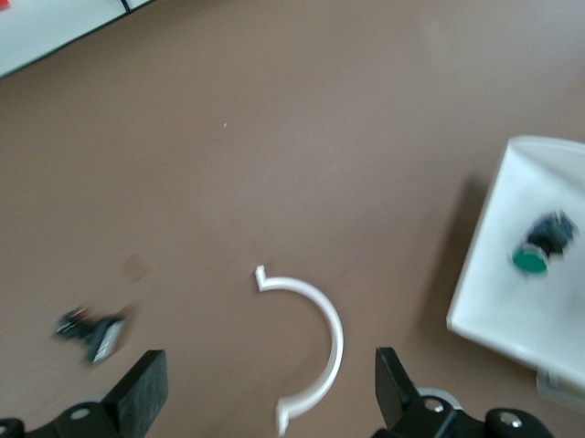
> Distance of the small dark component at x=101, y=333 from the lens?
The range from the camera to the small dark component at x=101, y=333 is 384 millimetres.
> Need the left-right offset of the small dark component at x=101, y=333 wrt the fingertips.
The left/right displacement of the small dark component at x=101, y=333 relative to the tool tip is 202 millimetres left.
